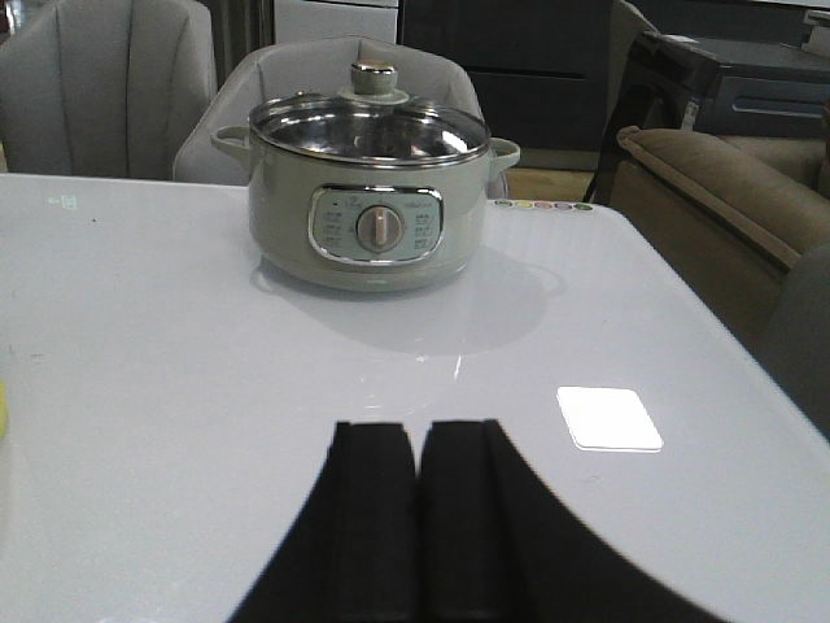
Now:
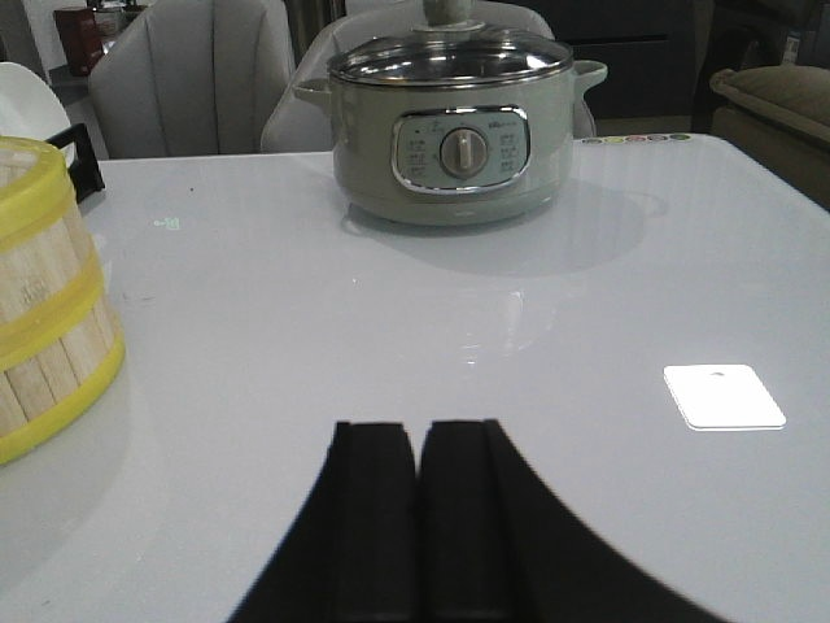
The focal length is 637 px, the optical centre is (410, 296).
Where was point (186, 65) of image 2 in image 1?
[97, 61]
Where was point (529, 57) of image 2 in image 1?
[450, 134]
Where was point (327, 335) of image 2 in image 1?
[228, 413]
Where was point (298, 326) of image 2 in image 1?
[198, 400]
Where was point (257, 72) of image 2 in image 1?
[175, 79]
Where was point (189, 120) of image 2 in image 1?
[97, 118]
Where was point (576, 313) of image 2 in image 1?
[474, 401]
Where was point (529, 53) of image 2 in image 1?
[450, 129]
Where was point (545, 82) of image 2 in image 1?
[462, 167]
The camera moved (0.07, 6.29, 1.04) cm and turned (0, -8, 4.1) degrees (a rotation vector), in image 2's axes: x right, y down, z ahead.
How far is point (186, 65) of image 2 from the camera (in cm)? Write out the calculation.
Same point in image 1: (97, 61)
Lens distortion: small
Corrected for the turn = (97, 61) rotated by (0, 8, -4.1) degrees = (186, 93)
Shift in y = 93 - 65 = 28 px
Pixels from centre = 93 - 296 = -203 px
Depth = (focal length * move down - pixels from centre * move ahead) / shift = (637 * 6.29 - (-203) * 1.04) / 28 = (4006.73 - (-211.12)) / 28 = 4217.85 / 28 = 150.6 cm
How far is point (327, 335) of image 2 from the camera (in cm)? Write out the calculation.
Same point in image 1: (228, 413)
Lens distortion: small
Corrected for the turn = (228, 413) rotated by (0, 8, -4.1) degrees = (329, 419)
Shift in y = 419 - 335 = 84 px
Pixels from centre = 419 - 296 = 123 px
Depth = (focal length * move down - pixels from centre * move ahead) / shift = (637 * 6.29 - 123 * 1.04) / 84 = (4006.73 - 127.92) / 84 = 3878.81 / 84 = 46.2 cm
